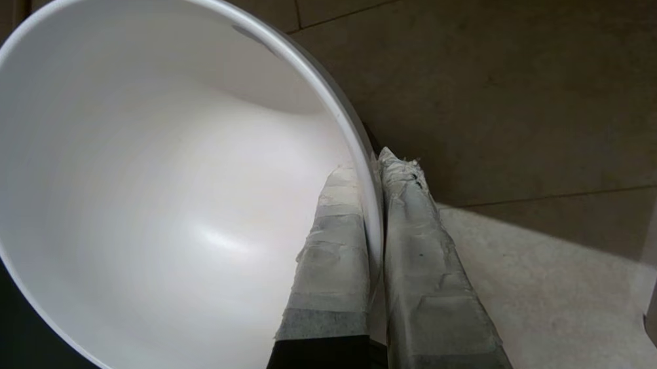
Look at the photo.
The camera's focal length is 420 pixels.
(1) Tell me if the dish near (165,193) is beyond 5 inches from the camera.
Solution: Yep.
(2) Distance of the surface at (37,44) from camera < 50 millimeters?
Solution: Nope.
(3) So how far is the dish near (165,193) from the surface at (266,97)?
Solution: The Euclidean distance from the dish near (165,193) to the surface at (266,97) measures 5.5 centimeters.
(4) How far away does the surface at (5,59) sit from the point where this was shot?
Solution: The estimated depth of the surface at (5,59) from the camera is 11.1 centimeters.
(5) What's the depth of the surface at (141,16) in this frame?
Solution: From the viewpoint of this photo, the surface at (141,16) is 11.4 centimeters away.
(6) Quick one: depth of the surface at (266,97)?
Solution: In camera coordinates, the surface at (266,97) has a depth of 14.6 centimeters.
